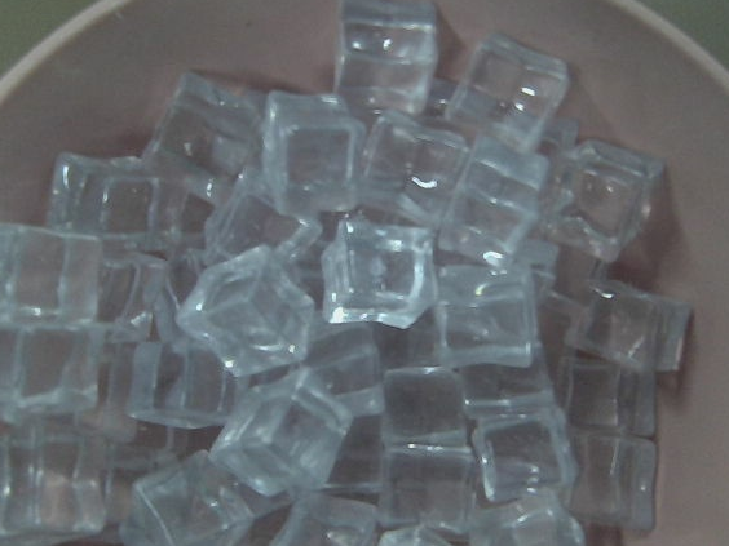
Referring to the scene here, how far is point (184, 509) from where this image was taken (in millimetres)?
141

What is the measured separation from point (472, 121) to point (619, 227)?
48mm

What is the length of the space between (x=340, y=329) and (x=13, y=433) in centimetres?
7.8

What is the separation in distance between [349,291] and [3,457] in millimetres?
87

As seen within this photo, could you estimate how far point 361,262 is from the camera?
0.15 m

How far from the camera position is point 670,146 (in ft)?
0.48

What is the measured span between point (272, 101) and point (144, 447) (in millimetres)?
90

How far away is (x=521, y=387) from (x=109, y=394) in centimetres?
10.1

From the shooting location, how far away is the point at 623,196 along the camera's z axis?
0.510ft

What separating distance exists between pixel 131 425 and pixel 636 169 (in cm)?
14.0

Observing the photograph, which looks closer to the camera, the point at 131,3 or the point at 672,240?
the point at 131,3

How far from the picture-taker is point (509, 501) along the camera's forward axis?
15.2 cm

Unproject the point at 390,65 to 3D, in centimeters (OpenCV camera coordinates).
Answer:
(0.7, -5.2, 15.1)

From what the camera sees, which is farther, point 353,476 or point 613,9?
point 353,476

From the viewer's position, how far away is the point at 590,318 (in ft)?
0.53

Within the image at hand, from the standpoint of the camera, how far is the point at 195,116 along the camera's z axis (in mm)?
154

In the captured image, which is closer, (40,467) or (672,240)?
(40,467)

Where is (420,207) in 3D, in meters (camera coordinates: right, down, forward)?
(0.014, -0.017, 0.151)

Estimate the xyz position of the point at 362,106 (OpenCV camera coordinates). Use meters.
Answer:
(0.000, -0.042, 0.152)

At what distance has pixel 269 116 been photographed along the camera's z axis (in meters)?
0.15

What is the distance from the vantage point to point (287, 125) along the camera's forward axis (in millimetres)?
150
